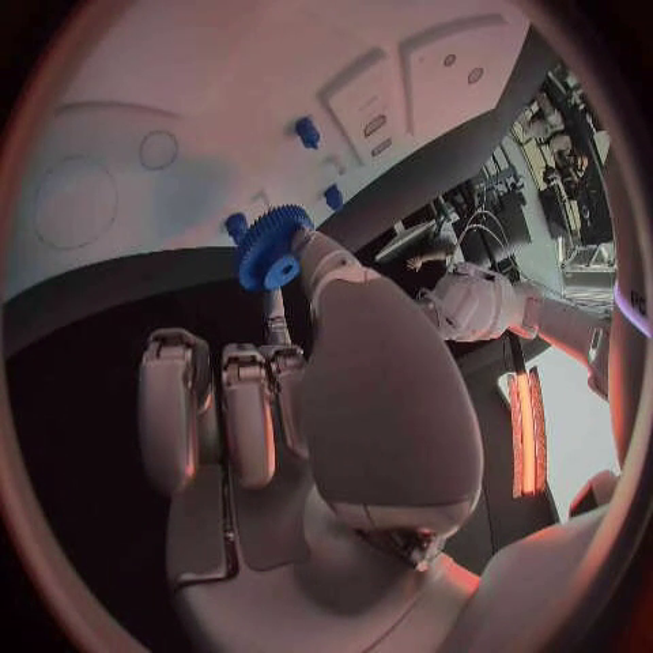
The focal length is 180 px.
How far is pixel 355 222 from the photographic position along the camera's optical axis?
37.2 centimetres

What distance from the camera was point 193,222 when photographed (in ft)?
0.442

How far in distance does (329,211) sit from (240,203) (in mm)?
154

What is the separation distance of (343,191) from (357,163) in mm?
46

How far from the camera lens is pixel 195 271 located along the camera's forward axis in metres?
0.214

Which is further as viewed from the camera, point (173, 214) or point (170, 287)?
point (170, 287)

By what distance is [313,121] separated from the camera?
0.110 meters

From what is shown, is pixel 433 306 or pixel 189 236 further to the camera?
pixel 433 306

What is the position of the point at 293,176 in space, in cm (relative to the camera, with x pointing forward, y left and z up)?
(15.9, 2.8, 12.0)

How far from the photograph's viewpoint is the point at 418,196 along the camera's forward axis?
1.273 ft

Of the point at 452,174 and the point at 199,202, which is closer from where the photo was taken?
the point at 199,202

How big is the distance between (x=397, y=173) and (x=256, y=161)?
0.238 m

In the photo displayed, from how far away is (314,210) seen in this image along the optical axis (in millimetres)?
242

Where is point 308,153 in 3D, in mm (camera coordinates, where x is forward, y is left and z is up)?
(139, 12, 127)

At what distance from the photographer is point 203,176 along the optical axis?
0.333ft

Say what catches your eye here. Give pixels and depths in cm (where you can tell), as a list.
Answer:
- small blue peg [308, 132]: 10.7 cm
- white task board [177, 110]
- blue gear [272, 245]
- black table [82, 354]

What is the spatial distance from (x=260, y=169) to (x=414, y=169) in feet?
0.887

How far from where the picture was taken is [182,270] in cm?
19.0
